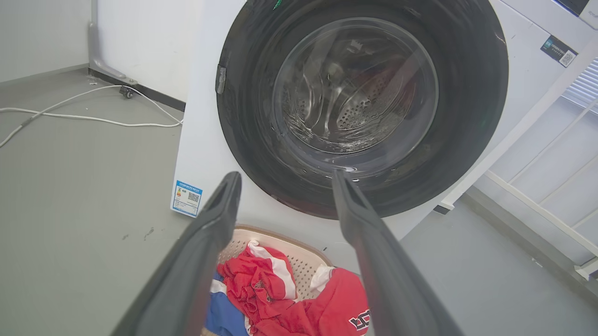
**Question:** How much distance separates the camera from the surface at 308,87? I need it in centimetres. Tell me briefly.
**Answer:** From where the picture was taken, the surface at 308,87 is about 46.8 cm away.

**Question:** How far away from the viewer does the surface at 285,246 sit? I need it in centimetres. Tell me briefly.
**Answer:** Relative to the camera, the surface at 285,246 sits at a depth of 56.6 cm.

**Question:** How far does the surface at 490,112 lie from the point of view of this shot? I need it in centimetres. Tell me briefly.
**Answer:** Along the camera's viewing axis, the surface at 490,112 is 37.1 cm out.

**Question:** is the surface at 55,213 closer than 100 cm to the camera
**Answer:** Yes

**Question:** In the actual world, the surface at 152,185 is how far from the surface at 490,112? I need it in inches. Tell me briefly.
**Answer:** As the crow flies, the surface at 152,185 to the surface at 490,112 is 34.1 in.

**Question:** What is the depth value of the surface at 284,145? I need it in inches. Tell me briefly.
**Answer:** Along the camera's viewing axis, the surface at 284,145 is 19.6 in out.

